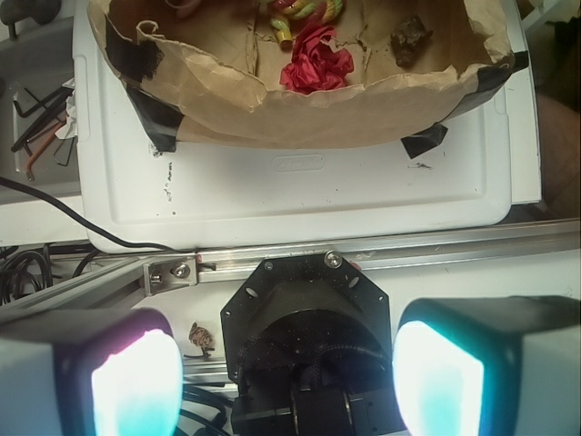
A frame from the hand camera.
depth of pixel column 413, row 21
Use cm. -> 25 cm, roughly.
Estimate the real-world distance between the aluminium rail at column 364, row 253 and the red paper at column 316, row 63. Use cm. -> Roughly 18 cm in a straight line.
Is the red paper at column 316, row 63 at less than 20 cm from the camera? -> No.
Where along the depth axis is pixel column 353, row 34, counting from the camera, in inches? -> Pixel column 353, row 34 sits about 11 in away.
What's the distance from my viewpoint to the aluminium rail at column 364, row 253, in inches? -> I'd estimate 11 in.
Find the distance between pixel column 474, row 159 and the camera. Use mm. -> 281 mm, roughly.
